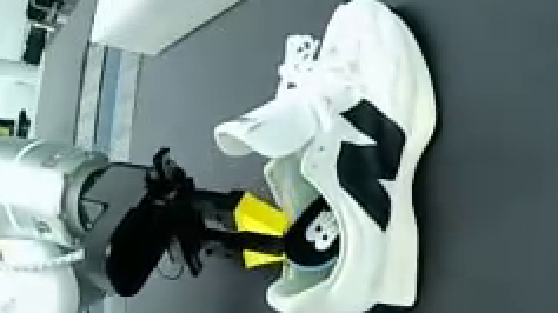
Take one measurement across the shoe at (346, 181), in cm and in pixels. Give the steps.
Actual span ≈ 25.2 cm
Edges: (300, 36), (386, 305)
Span in the image = √((386 − 300)² + (305 − 36)²) = 282 px
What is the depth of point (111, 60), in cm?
122.7
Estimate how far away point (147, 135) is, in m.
0.92
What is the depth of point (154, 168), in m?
0.40
